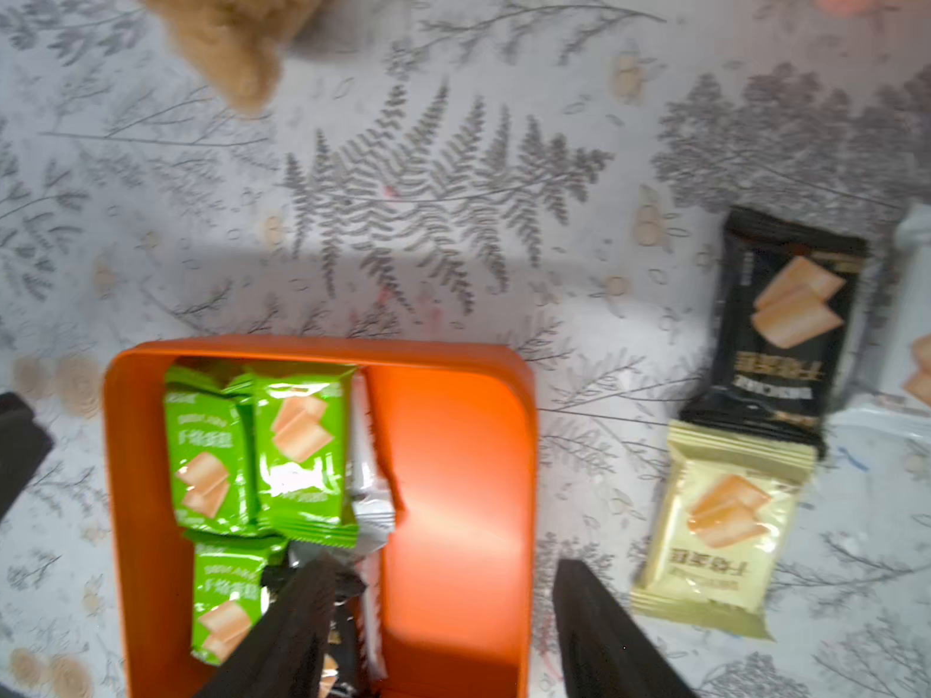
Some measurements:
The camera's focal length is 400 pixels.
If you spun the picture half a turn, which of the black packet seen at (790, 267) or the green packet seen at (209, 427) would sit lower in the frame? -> The black packet.
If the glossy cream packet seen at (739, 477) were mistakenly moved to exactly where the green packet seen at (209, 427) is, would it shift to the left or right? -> Left.
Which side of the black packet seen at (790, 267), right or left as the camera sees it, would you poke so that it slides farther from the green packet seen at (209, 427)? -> Left.
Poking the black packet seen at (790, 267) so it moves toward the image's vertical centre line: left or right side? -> Right.
